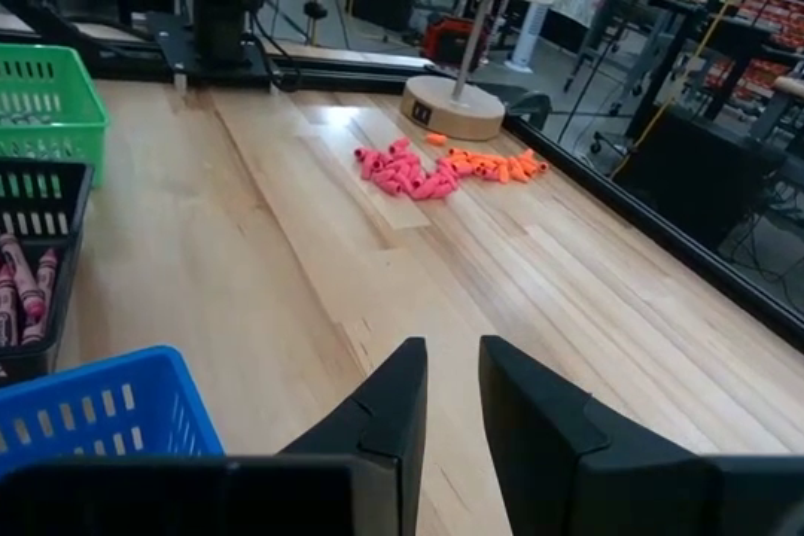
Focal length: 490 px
Prompt: Say the magenta crayon located at [30, 295] is blown rightward. Does it drift toward the middle or the edge of the image? Answer in JSON.
Response: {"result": "the middle"}

Prompt: To extend this photo's scene beyond the gripper, continuing away from the magenta crayon located at [30, 295], should I add canvas on the left or right edge? Answer in JSON.
Response: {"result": "right"}

